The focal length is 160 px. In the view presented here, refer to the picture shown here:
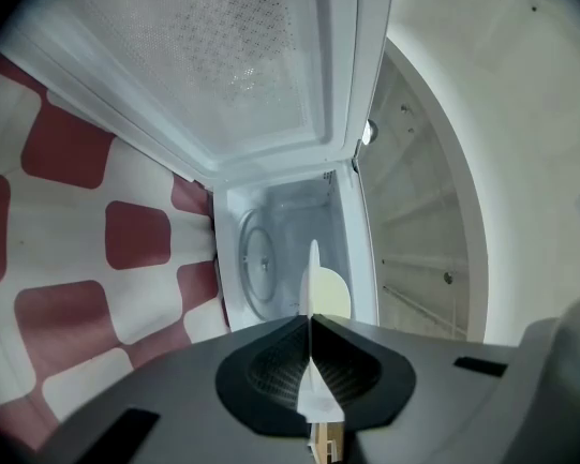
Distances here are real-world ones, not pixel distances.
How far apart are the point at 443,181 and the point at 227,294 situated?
11.098 feet

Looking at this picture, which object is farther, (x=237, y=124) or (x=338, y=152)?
(x=338, y=152)

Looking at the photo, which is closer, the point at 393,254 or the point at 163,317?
the point at 163,317

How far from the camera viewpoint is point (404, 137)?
267.0cm

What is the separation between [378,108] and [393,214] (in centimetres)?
289.3

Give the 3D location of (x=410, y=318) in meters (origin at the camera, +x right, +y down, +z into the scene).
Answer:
(3.166, 2.339, 3.337)

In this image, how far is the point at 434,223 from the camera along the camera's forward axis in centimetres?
244.0

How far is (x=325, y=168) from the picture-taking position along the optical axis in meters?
0.225

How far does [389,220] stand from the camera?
164.76 inches

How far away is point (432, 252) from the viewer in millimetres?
2552

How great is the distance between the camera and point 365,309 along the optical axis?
8.03 inches

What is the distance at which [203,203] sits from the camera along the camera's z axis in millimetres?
259

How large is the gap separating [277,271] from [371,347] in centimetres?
38.4

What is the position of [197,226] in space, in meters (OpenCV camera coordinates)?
(-0.146, -0.009, 0.241)

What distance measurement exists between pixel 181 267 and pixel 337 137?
0.839 ft

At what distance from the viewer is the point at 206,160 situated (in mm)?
191

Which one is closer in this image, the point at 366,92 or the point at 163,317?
the point at 366,92

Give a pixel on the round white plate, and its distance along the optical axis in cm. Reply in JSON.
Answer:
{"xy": [312, 273], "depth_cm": 11.9}
